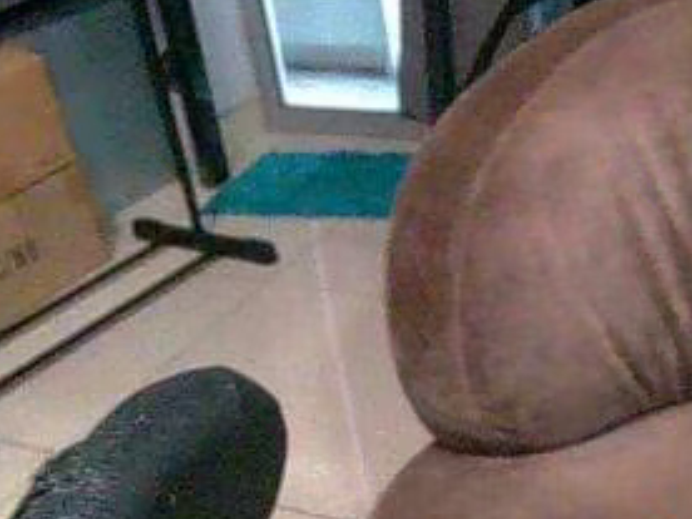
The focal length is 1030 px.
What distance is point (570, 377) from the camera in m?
0.789

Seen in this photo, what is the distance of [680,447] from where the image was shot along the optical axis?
2.533 feet

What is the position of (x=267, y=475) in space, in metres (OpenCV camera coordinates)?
(-0.007, 0.021, 0.101)

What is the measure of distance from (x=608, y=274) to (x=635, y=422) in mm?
134

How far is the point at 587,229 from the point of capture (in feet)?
2.542

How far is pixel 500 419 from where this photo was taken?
0.791 metres

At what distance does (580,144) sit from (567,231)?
0.224 ft

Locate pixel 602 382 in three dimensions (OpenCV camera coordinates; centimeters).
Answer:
(20.7, 9.8, 80.3)

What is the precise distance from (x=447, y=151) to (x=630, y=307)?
0.189 meters

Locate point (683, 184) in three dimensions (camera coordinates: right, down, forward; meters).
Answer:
(0.266, -0.061, 0.786)

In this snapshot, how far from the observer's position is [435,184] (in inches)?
30.96

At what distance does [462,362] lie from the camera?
2.541 feet

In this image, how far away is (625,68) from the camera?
79.3 centimetres

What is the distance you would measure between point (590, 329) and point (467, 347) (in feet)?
0.333

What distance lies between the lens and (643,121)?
784 millimetres

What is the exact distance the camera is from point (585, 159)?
77.5cm
